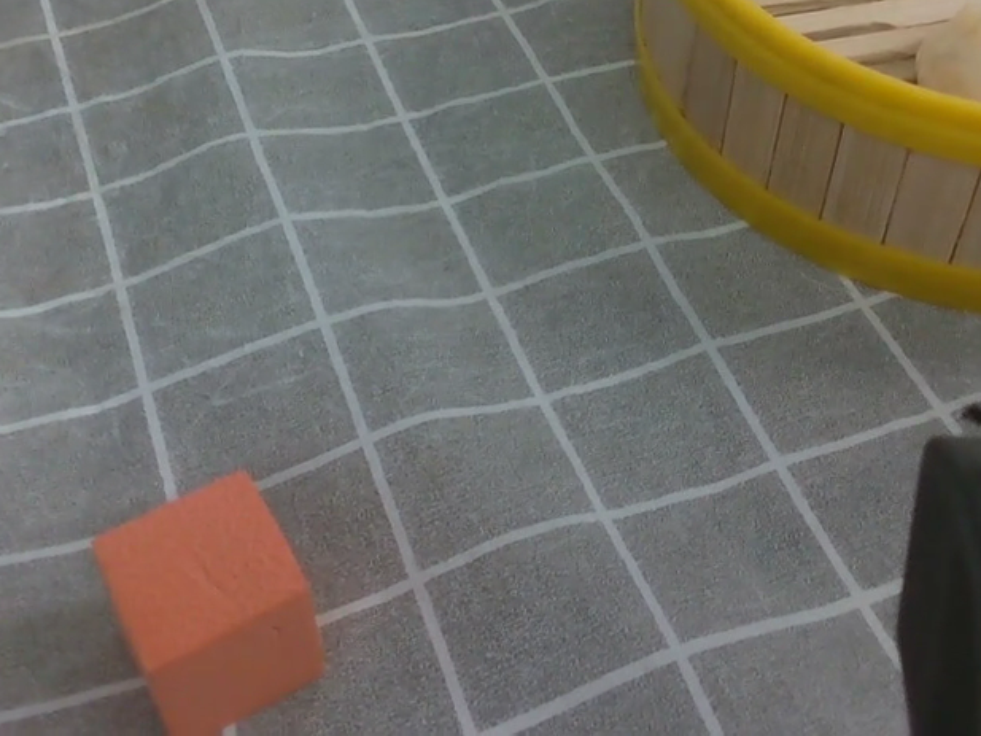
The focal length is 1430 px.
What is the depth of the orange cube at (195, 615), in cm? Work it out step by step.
Physical size ≈ 3.5 cm
Edges: (130, 646), (298, 569)
Size in the image = √((298 - 130)² + (646 - 569)²) = 185 px
Distance from the camera = focal length × physical size / size in the image = 1430 × 3.5 / 185 = 27.1 cm
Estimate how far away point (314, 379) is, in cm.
37.1
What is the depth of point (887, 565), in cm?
33.7
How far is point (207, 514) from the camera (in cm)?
30.4
